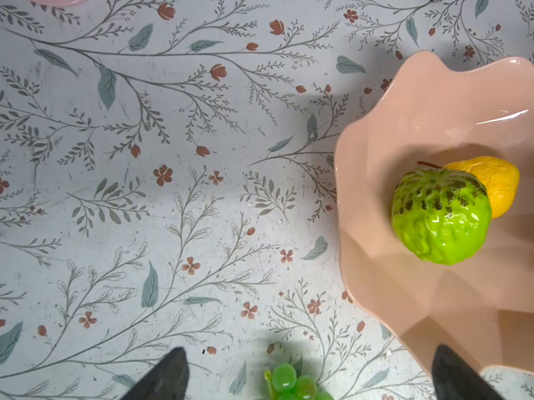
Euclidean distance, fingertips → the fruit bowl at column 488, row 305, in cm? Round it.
23
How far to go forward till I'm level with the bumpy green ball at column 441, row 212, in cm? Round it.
11
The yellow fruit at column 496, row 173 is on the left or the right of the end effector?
right
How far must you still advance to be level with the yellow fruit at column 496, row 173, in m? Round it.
0.16
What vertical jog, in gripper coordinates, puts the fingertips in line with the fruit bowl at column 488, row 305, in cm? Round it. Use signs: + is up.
-10
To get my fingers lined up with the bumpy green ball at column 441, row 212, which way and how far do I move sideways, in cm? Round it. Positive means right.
10
